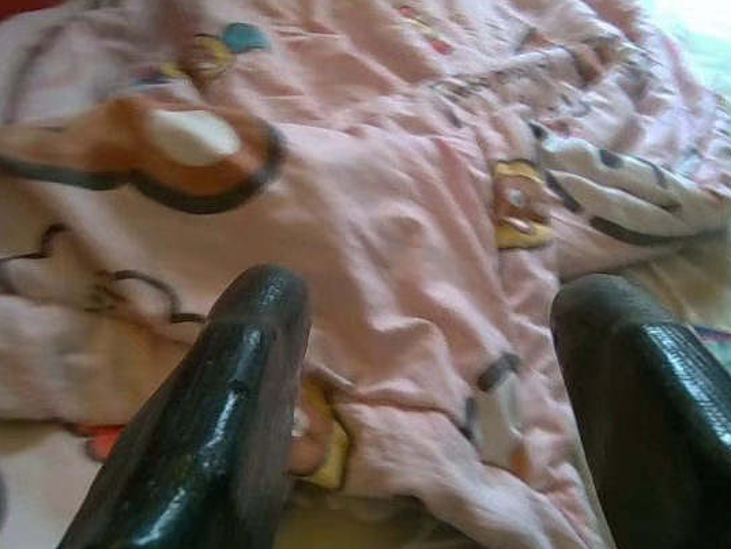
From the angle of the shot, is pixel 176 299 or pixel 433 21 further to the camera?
pixel 433 21

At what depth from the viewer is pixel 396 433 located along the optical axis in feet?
0.827

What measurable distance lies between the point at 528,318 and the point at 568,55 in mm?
328

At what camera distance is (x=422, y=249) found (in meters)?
0.309

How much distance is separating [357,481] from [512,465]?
0.080 meters

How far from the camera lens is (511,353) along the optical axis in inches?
11.97

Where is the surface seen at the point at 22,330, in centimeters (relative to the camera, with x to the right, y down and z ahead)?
(-15.0, 2.4, 24.8)

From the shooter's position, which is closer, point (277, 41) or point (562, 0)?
point (277, 41)

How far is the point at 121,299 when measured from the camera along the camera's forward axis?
0.265 metres

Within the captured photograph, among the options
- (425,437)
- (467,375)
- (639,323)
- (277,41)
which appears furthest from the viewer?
(277,41)

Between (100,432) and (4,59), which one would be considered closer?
(100,432)

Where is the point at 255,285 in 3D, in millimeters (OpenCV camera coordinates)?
(-18, 2, 93)

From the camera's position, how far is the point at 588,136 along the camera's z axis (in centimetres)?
45.1

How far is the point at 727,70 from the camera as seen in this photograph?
73.0cm

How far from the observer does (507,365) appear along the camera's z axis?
29.3 centimetres

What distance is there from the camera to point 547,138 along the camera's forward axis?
1.412 feet

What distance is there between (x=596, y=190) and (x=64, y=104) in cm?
39.9

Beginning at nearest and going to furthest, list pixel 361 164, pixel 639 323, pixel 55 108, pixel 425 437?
pixel 639 323 → pixel 425 437 → pixel 361 164 → pixel 55 108

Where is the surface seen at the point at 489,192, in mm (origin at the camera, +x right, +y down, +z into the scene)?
(84, -55, 369)

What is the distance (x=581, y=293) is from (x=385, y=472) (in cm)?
17.3

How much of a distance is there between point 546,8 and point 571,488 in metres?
0.651

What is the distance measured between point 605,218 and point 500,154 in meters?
0.092

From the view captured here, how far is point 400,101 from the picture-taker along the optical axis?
1.501 feet
